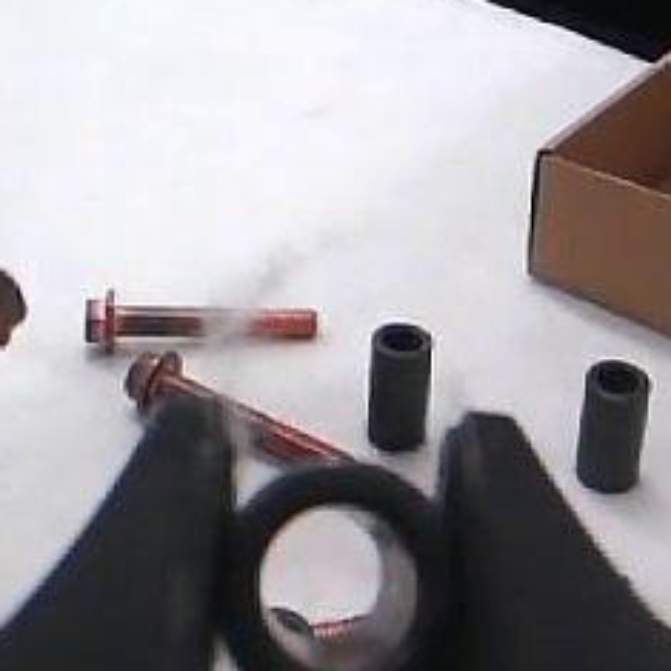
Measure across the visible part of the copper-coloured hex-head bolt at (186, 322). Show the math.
Real span ≈ 7.1 cm
Edge pixels: (87, 322), (318, 322)
Span in the image = 318 - 87 = 231 px
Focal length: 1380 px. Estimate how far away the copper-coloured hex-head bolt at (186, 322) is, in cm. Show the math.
Distance = focal length × real span / span in the image = 1380 × 7.1 / 231 = 42.4 cm
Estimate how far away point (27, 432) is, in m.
0.392
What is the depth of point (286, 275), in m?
0.462
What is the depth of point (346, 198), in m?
0.506
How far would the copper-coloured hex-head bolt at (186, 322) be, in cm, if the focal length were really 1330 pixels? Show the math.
Distance = focal length × real span / span in the image = 1330 × 7.1 / 231 = 40.9 cm
